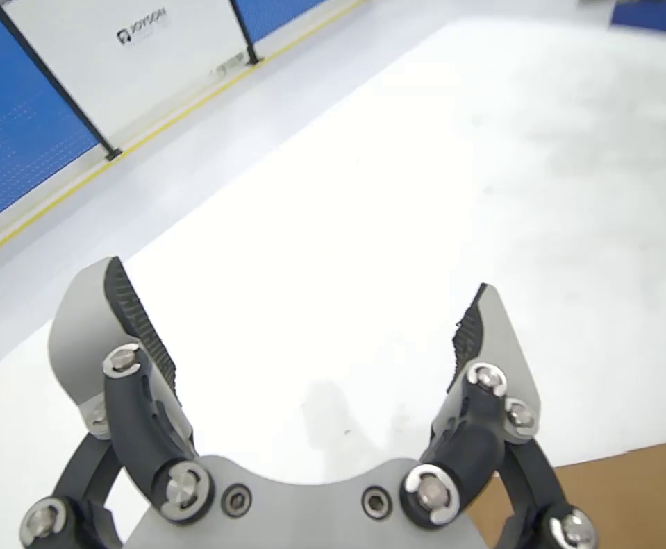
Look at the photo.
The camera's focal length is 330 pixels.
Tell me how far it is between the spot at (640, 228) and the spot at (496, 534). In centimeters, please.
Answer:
roughly 27.1 cm
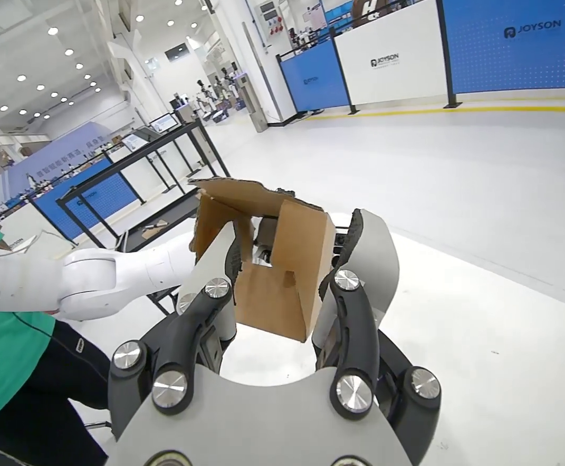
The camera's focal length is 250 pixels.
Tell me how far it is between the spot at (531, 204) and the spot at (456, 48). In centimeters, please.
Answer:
roughly 182.0 cm
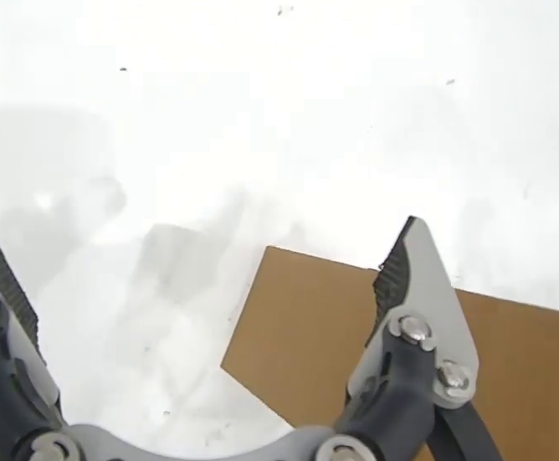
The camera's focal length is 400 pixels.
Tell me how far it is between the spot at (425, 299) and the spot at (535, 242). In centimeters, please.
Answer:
roughly 42.8 cm
